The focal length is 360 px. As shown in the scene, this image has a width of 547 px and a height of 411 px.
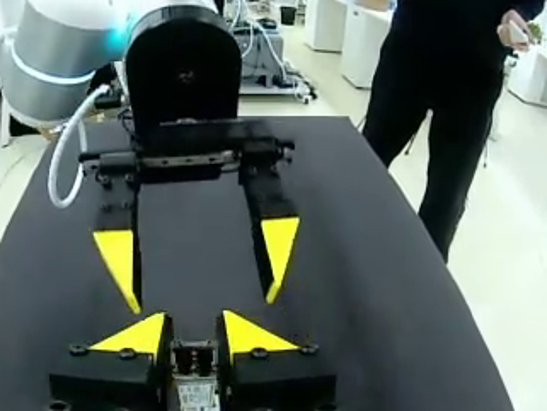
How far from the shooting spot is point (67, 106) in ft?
1.036

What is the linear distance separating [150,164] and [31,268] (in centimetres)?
35.1

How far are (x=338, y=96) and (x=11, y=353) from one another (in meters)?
2.947

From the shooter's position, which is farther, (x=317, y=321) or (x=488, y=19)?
(x=488, y=19)

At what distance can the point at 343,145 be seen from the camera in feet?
2.401

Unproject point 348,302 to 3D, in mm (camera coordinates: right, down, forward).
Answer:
(98, 123, 443)

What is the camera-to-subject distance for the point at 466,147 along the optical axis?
101.2cm

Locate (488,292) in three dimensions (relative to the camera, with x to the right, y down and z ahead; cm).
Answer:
(102.7, 40.9, 144.7)

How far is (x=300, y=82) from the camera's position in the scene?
2772 millimetres

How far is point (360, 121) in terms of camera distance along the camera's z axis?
102.30 inches

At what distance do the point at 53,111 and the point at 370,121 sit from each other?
3.504 ft

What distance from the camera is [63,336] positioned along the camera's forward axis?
1.154ft

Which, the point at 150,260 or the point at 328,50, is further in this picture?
the point at 328,50

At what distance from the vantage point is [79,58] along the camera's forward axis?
281mm

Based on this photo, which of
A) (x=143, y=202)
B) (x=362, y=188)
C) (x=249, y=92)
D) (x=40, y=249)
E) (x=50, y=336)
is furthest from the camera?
(x=249, y=92)

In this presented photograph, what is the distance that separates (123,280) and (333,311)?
328 mm

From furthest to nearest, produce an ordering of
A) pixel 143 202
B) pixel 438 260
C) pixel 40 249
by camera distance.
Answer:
pixel 143 202, pixel 438 260, pixel 40 249

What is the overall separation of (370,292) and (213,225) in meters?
0.243

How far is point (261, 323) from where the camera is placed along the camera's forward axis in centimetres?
40.9

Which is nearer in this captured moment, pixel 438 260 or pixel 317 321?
pixel 317 321

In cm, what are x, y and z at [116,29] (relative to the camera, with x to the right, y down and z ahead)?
(-14.0, -16.4, 28.3)

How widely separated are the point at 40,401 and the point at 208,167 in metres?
0.318

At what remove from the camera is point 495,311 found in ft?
4.473
